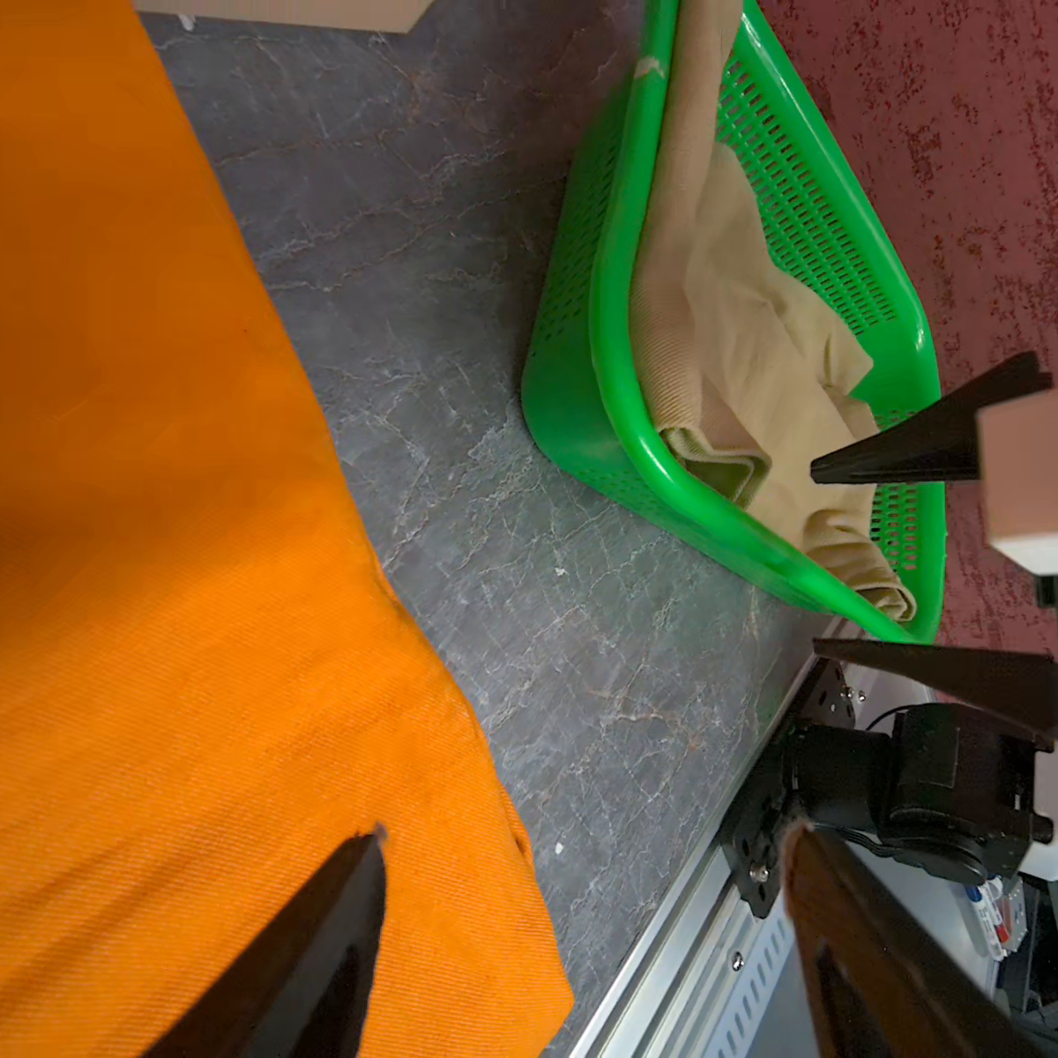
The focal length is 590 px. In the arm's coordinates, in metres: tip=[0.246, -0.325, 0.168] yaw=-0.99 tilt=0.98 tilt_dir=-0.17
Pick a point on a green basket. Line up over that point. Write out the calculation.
Green basket: pixel (592, 324)
Spot straight below the gripper: (288, 752)
Offset right in the image ≈ 0.068 m
Offset up in the image ≈ 0.137 m
Image right, in the arm's axes = (cos(yaw), sin(yaw)) = (cos(-0.99), sin(-0.99)) = (0.549, -0.836)
Image up, in the arm's axes = (-sin(yaw), cos(yaw)) = (0.836, 0.549)
Move = offset right · image right + offset up · image up = 0.068 · (0.549, -0.836) + 0.137 · (0.836, 0.549) = (0.152, 0.018) m
New position = tip + move = (0.246, -0.325) + (0.152, 0.018) = (0.398, -0.307) m
Length of the move = √(0.152² + 0.018²) = 0.153 m
Lined up before the move (within 0.02 m)? 0.153 ≥ 0.02, so no
